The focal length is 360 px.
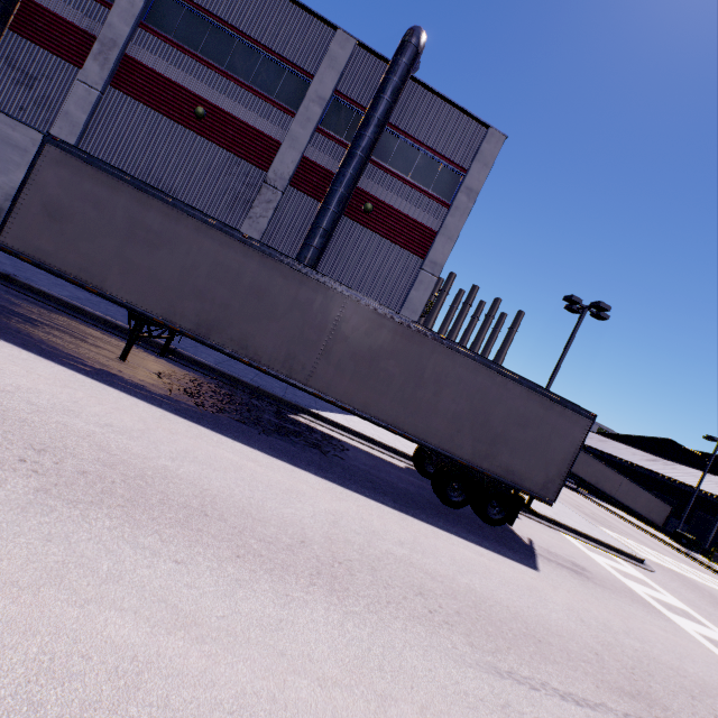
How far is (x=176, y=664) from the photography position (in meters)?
2.52

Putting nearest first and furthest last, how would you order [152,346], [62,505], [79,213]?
1. [62,505]
2. [79,213]
3. [152,346]

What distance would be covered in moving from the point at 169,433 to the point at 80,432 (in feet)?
4.52

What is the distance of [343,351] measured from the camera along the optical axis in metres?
9.09

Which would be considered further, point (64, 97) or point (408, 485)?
point (64, 97)

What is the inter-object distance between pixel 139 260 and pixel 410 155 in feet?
44.1

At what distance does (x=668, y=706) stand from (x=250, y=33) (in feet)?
76.4

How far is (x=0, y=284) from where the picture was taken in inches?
401

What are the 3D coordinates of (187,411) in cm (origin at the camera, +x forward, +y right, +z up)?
(743, -354, -108)

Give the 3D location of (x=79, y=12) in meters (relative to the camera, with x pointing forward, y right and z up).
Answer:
(14.38, -11.21, 13.87)

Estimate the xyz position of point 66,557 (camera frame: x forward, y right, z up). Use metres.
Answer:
(2.93, -2.38, -1.61)

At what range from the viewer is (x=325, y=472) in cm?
773

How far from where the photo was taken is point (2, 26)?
12867mm

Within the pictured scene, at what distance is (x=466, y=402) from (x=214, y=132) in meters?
15.3

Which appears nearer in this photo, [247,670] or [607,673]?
[247,670]

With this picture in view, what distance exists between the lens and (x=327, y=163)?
1619cm

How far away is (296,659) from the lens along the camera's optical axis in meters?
3.01

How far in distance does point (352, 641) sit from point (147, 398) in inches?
227

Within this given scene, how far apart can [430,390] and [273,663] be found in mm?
7187

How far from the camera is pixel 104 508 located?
12.0 ft

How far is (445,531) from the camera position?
7.72 m

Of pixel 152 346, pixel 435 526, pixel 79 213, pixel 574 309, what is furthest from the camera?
pixel 574 309

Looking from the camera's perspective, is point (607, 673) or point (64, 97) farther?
point (64, 97)
